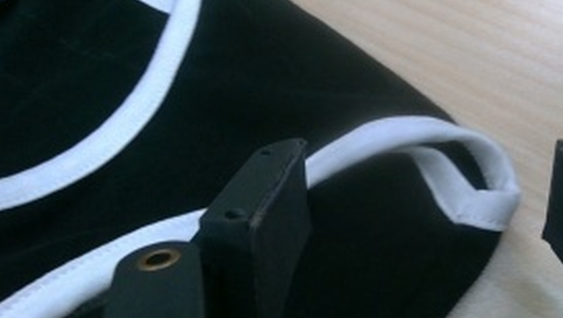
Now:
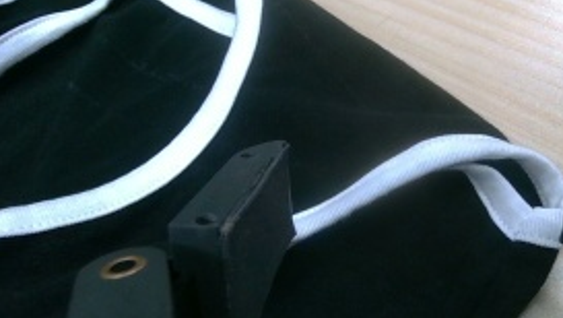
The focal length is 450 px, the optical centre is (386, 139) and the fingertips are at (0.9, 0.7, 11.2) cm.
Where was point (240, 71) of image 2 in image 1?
[178, 50]
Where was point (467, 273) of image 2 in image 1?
[409, 257]
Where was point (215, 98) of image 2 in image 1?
[151, 78]
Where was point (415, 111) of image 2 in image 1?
[361, 93]
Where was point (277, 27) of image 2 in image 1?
[219, 5]
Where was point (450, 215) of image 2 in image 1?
[394, 198]
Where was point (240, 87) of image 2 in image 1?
[178, 68]
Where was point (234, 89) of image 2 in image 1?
[171, 70]
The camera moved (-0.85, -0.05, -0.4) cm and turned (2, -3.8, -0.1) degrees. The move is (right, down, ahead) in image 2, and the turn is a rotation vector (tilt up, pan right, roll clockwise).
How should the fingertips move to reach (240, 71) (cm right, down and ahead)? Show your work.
Match in image 1: (178, 50)
Lens distortion: small
Without the rotation = (178, 50) rotated by (-2, 3.8, 0.1) degrees = (214, 68)
Disparity in x = 214 - 240 = -26 px
Pixels from centre = 214 - 386 = -172 px
Depth = (focal length × move right - pixels from centre × move ahead) / disparity = (450 × (-0.85) - (-172) × (-0.4)) / (-26) = (-382.5 - 68.8) / (-26) = -451.3 / (-26) = 17.4 cm
Right of the camera = (x - centre x) × depth / focal length = (240 - 386) × 17.4 / 450 = -5.6 cm
Down from the camera = (y - centre y) × depth / focal length = (71 - 139) × 17.4 / 450 = -2.6 cm
Offset = (right, down, depth) - fingertips = (-5.6, -2.6, 17.4) - (0.9, 0.7, 11.2) = (-6.5, -3.3, 6.2) cm
Between the fingers? no
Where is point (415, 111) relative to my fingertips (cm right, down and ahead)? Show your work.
Match in image 1: (361, 93)
Lens distortion: small
Without the rotation = (361, 93) rotated by (-2, 3.8, 0.1) degrees = (391, 109)
Disparity in x = 391 - 415 = -24 px
Pixels from centre = 391 - 386 = 5 px
Depth = (focal length × move right - pixels from centre × move ahead) / disparity = (450 × (-0.85) - 5 × (-0.4)) / (-24) = (-382.5 - (-2)) / (-24) = -380.5 / (-24) = 15.9 cm
Right of the camera = (x - centre x) × depth / focal length = (415 - 386) × 15.9 / 450 = 1.0 cm
Down from the camera = (y - centre y) × depth / focal length = (111 - 139) × 15.9 / 450 = -1.0 cm
Offset = (right, down, depth) - fingertips = (1.0, -1.0, 15.9) - (0.9, 0.7, 11.2) = (0.1, -1.7, 4.7) cm
Between the fingers? no
